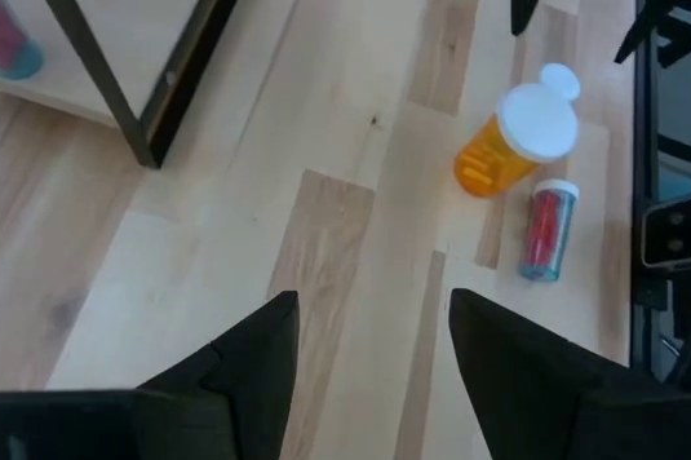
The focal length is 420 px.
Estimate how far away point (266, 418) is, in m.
0.075
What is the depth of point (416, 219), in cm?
26.6
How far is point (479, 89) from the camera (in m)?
0.306
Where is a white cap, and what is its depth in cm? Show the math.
Location: (534, 111)
Opposite edges: (523, 84), (569, 150)
Size in the image = √((569 - 523)² + (150 - 84)²) = 80 px
Real size ≈ 4.4 cm
Distance = focal length × real size / size in the image = 420 × 4.4 / 80 = 23.1 cm
